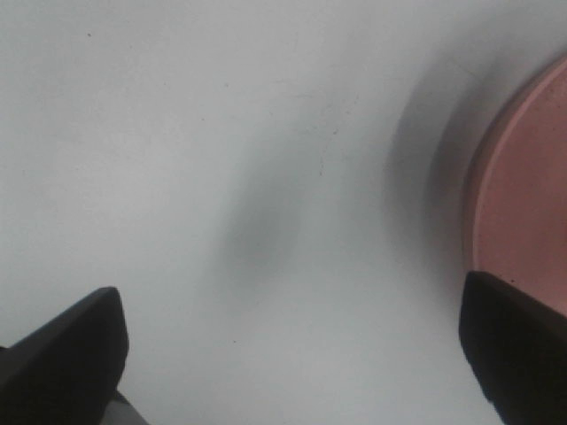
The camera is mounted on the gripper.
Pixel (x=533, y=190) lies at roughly 220 mm from the camera.
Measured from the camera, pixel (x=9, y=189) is 202 mm away.
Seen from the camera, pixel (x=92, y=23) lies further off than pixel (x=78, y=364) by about 100 mm.
